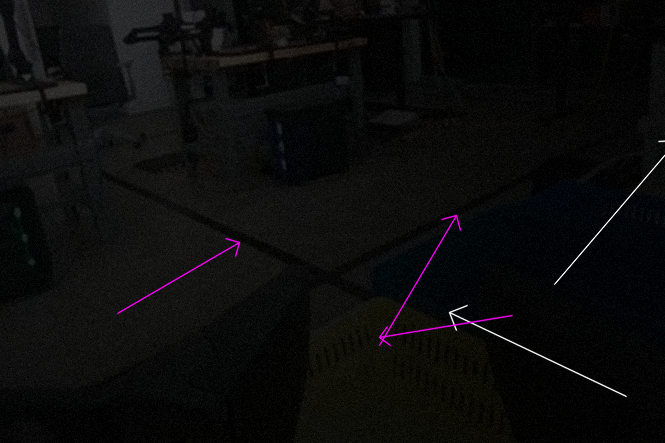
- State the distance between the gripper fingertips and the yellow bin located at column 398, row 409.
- 25 centimeters.
